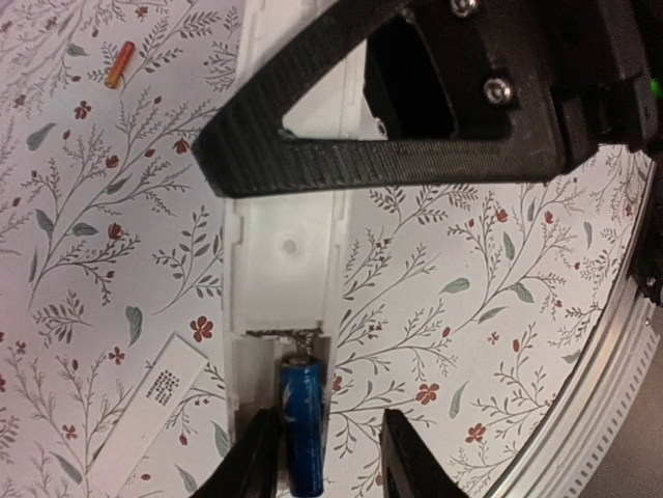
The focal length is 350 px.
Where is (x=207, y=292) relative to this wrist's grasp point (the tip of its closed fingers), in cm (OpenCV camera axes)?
(-8.1, -2.0, 13.4)

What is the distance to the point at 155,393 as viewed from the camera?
21.0 centimetres

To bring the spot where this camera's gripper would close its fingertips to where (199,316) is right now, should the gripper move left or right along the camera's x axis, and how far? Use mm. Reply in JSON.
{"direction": "left", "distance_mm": 87}

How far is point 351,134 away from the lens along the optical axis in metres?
0.076

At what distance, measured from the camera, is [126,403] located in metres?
0.207

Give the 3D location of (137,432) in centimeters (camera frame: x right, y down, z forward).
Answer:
(-13.8, 13.5, 20.5)

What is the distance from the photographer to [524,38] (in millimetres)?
62

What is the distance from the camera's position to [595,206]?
291mm

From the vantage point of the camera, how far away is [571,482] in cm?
25.0

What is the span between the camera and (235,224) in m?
0.073

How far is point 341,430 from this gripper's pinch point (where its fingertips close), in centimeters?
15.7

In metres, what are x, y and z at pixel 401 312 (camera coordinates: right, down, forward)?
(0.052, 0.049, 0.245)

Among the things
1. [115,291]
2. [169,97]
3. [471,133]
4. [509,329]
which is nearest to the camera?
[471,133]

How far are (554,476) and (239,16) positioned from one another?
521 millimetres

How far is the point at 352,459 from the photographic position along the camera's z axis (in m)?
0.227

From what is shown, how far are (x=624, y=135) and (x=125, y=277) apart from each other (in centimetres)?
26.9

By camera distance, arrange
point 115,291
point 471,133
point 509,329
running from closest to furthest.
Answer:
1. point 471,133
2. point 115,291
3. point 509,329

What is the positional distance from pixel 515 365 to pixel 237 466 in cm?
26.5

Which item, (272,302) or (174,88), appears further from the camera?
(174,88)

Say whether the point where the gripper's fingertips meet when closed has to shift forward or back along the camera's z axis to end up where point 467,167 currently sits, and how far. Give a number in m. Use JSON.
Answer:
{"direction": "back", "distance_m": 0.021}

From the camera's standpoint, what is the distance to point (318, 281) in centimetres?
8.1

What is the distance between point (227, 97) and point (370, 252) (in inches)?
6.20

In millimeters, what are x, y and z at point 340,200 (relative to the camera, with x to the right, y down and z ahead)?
(3, -10, 79)

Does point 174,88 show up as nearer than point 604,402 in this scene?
Yes

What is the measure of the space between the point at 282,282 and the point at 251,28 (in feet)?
0.185

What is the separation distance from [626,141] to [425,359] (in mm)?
210

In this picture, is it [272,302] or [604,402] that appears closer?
[272,302]
